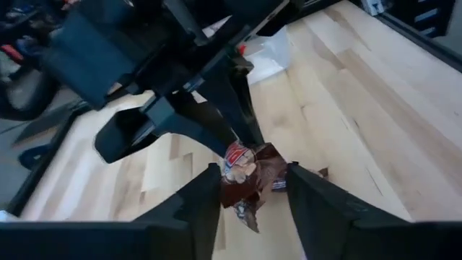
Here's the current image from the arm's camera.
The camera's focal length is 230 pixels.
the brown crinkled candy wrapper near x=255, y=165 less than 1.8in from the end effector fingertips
Yes
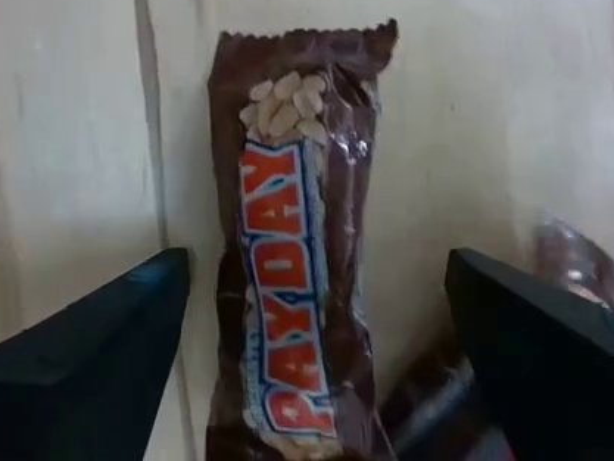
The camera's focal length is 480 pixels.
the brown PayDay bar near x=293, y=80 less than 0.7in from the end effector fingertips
No
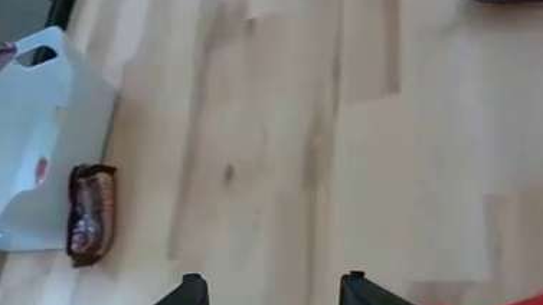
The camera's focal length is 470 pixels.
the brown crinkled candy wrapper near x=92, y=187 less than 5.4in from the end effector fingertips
No
